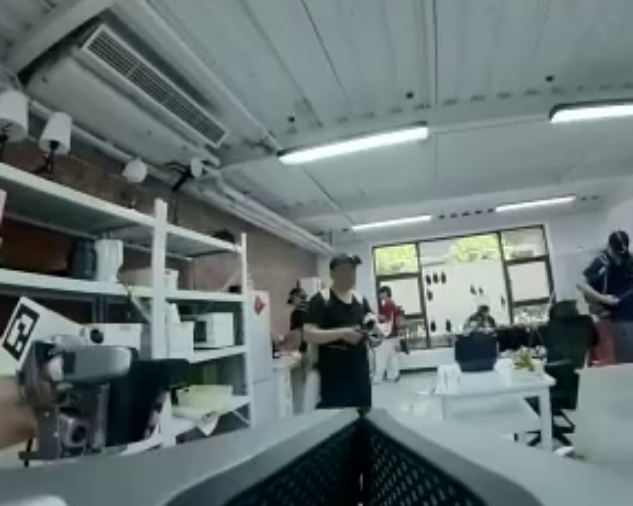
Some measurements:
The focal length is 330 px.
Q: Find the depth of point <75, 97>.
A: approx. 184.9 cm
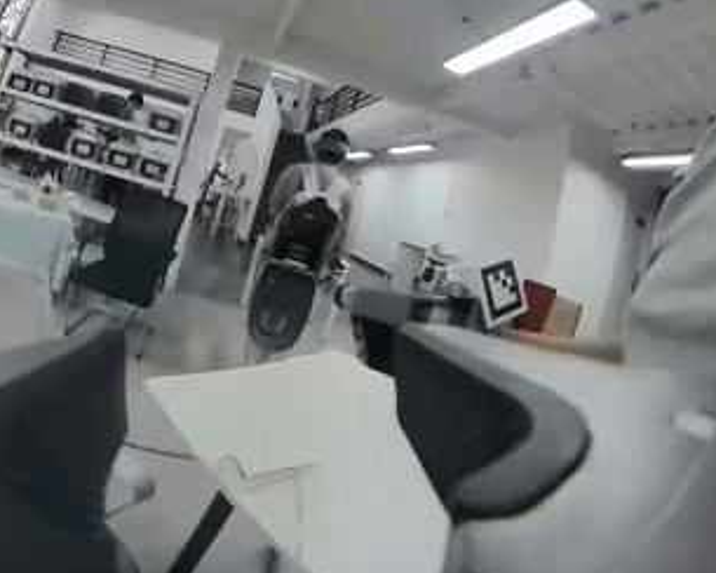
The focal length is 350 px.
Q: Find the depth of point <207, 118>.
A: approx. 302.4 cm
